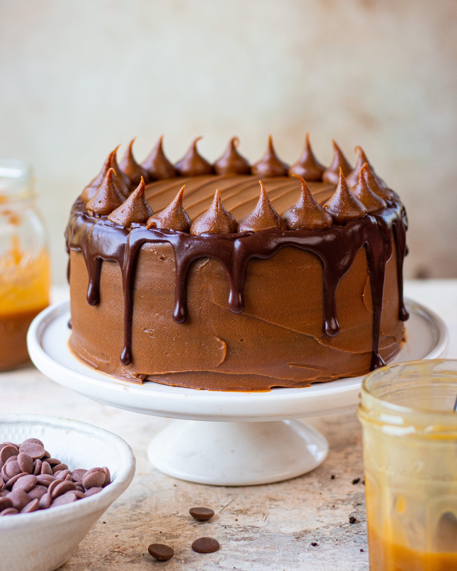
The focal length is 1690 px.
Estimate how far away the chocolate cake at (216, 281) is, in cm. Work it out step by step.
Edges: (67, 268), (403, 268)
Real span ≈ 18.7 cm
Span in pixels = 403 - 67 = 336 px
Depth = focal length * real span / span in pixels = 1690 * 18.7 / 336 = 94.1 cm
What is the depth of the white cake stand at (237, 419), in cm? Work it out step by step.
Edges: (28, 354), (441, 354)
Real span ≈ 24.1 cm
Span in pixels = 441 - 28 = 413 px
Depth = focal length * real span / span in pixels = 1690 * 24.1 / 413 = 98.6 cm
